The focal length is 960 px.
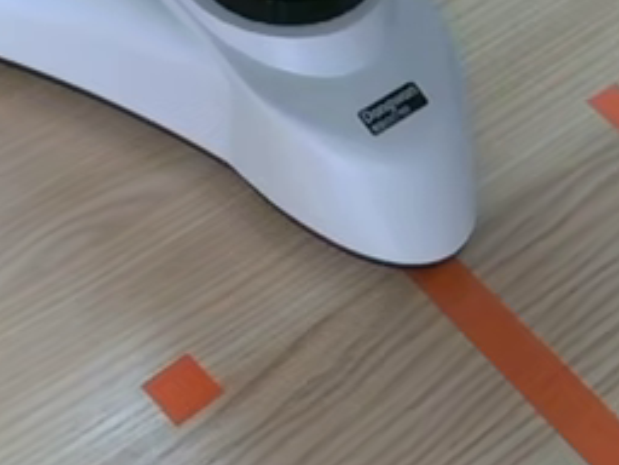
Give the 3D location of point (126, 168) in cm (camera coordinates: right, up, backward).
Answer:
(-7.1, 2.5, -36.6)

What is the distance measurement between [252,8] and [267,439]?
5.53 inches

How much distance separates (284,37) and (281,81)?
1.4 centimetres

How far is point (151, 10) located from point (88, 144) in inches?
2.70

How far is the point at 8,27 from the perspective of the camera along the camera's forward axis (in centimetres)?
35.1

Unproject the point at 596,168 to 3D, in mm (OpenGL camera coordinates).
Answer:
(112, 25, -383)

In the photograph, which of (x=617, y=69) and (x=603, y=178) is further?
(x=617, y=69)

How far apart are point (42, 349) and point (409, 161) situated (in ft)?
0.459

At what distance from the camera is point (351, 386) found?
0.323 metres

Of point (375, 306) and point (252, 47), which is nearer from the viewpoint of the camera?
point (252, 47)

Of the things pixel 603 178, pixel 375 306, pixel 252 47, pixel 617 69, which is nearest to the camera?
pixel 252 47

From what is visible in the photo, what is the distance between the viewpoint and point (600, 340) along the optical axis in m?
0.341

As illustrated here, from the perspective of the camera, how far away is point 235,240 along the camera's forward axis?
13.86 inches

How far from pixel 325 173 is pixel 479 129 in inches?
3.95

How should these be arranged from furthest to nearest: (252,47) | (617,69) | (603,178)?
(617,69) → (603,178) → (252,47)

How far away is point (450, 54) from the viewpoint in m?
0.336

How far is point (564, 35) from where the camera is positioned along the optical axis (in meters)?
0.424

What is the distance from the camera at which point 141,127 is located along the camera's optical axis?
378 mm

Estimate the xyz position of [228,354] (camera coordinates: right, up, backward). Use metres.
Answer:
(-0.028, -0.042, -0.326)

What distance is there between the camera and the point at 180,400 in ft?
1.036

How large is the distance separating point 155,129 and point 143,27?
0.057m

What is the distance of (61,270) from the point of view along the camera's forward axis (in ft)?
1.113
